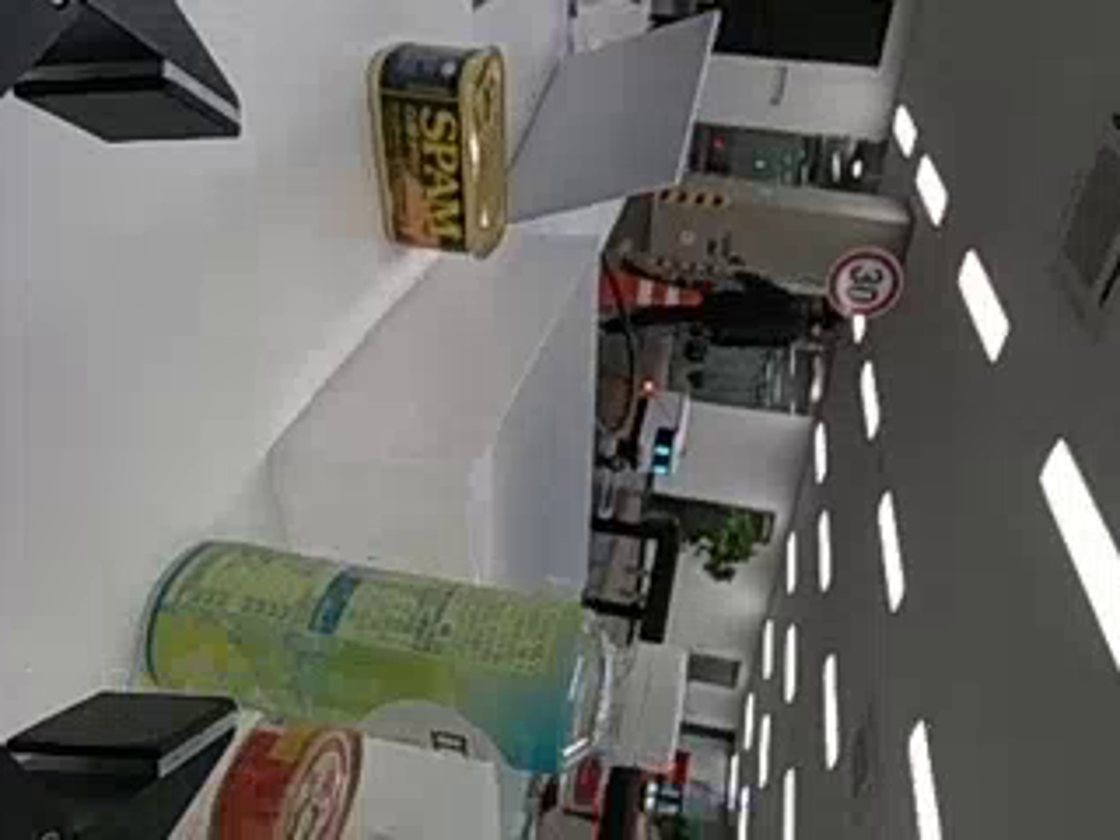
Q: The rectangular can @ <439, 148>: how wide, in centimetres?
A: about 6.6 centimetres
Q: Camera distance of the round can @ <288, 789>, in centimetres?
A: about 31.0 centimetres
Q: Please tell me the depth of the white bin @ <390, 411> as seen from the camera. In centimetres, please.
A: about 33.2 centimetres
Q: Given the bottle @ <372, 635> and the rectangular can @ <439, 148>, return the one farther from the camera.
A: the rectangular can
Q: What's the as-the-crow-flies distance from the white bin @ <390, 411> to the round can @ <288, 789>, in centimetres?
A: about 16.2 centimetres
